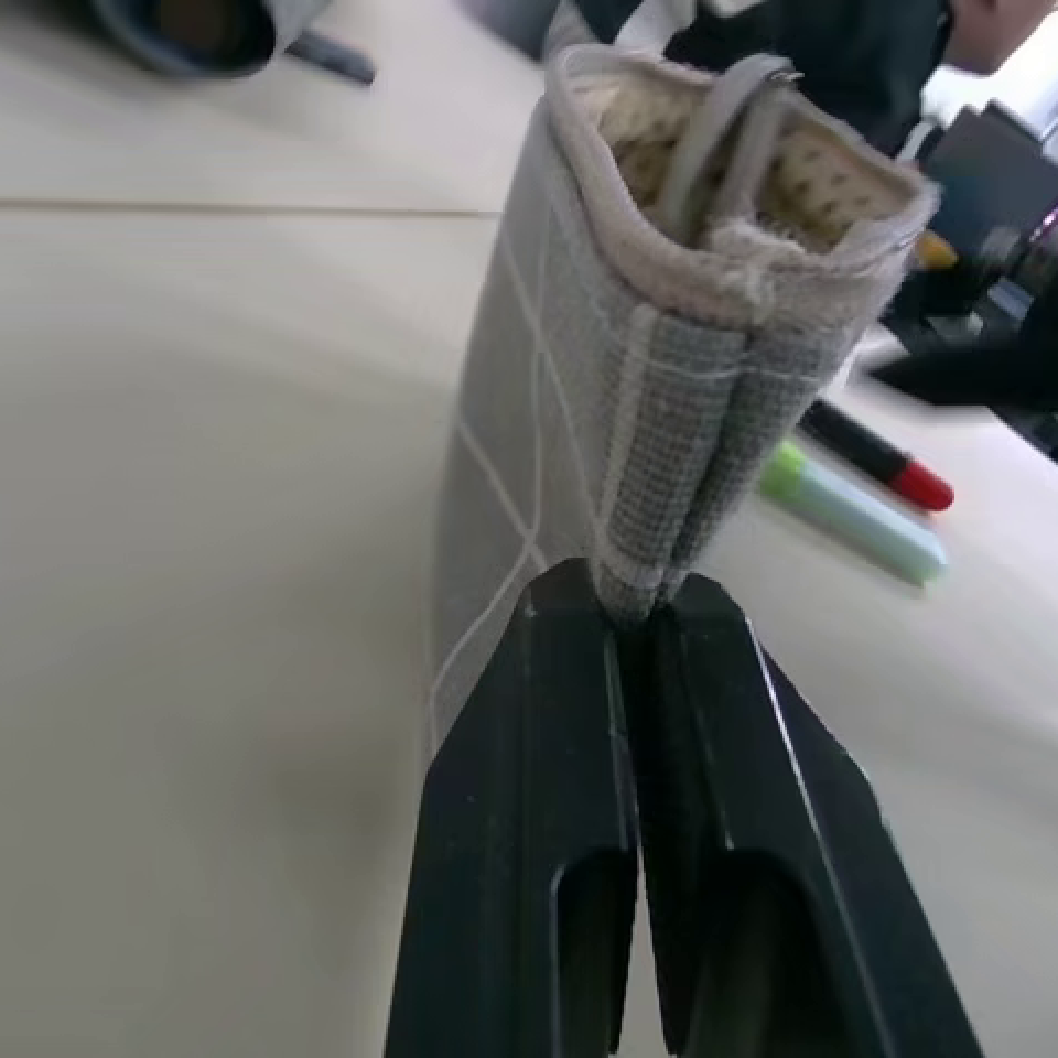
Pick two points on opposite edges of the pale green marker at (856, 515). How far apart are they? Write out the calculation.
Physical span ≈ 2.3 cm
Endpoints: (841, 541), (870, 494)
Span in pixels = sqrt((870 - 841)^2 + (541 - 494)^2) = 55 px
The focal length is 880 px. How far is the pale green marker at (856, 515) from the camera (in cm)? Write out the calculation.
Distance = focal length * physical span / span in pixels = 880 * 2.3 / 55 = 36.8 cm
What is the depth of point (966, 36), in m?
0.850
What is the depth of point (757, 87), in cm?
11.5
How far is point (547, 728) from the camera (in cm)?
6.3
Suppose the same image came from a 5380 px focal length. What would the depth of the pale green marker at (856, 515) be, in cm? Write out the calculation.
Distance = focal length * physical span / span in pixels = 5380 * 2.3 / 55 = 225.0 cm
